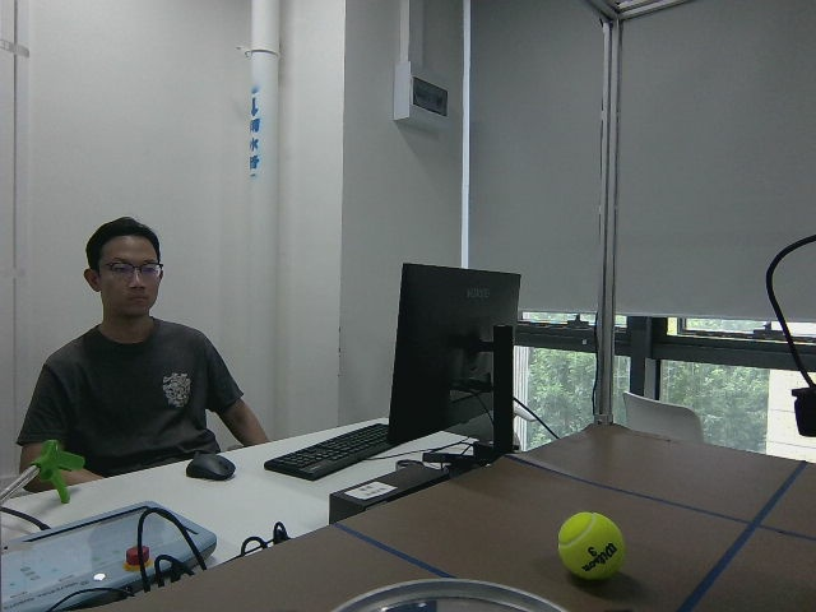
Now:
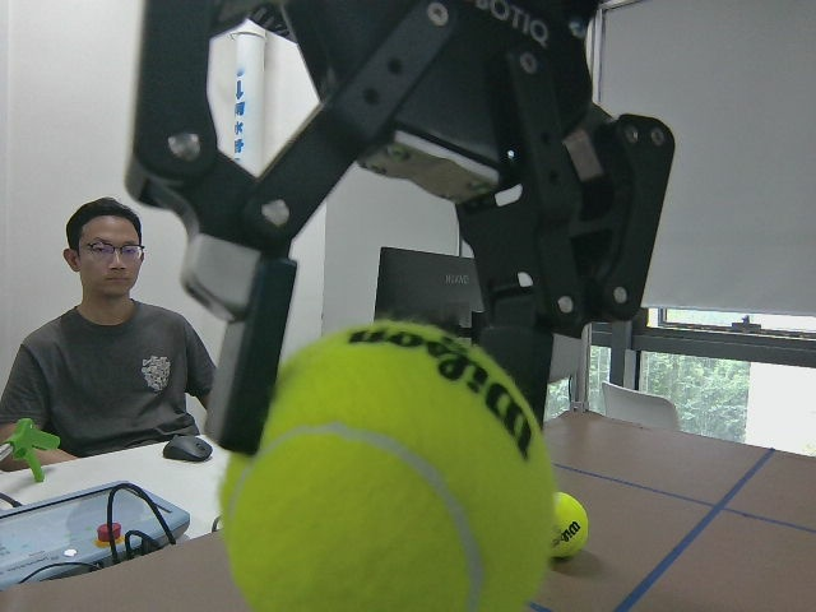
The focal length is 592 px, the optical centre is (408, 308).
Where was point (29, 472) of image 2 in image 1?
[55, 493]
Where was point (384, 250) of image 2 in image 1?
[406, 267]
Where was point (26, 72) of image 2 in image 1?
[45, 94]
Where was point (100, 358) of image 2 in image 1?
[121, 377]
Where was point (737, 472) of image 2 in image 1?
[770, 486]
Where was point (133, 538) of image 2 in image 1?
[162, 562]
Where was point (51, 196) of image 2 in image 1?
[70, 216]
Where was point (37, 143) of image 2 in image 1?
[56, 164]
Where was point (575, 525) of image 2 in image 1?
[611, 547]
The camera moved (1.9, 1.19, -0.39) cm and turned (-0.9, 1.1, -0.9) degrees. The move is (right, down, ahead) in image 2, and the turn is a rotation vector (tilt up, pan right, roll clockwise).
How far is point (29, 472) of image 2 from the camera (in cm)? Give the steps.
Match in image 1: (55, 493)
Lens distortion: small
With the camera's turn undone = (55, 493) rotated by (0.9, -1.1, 0.9) degrees = (38, 479)
Disparity in x = 38 - 29 = 9 px, too small to triangulate
Estimated depth ≈ 111.2 cm
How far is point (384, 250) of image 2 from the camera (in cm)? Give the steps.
Match in image 1: (406, 267)
Lens distortion: small
With the camera's turn undone = (406, 267) rotated by (0.9, -1.1, 0.9) degrees = (395, 258)
Disparity in x = 395 - 384 = 11 px
Pixels from centre = 395 - 408 = -13 px
Depth = (focal length * move right - pixels from centre * move ahead) / disparity = (592 * 1.9 - (-13) * (-0.39)) / 11 = (1124.8 - 5.07) / 11 = 1119.73 / 11 = 101.8 cm
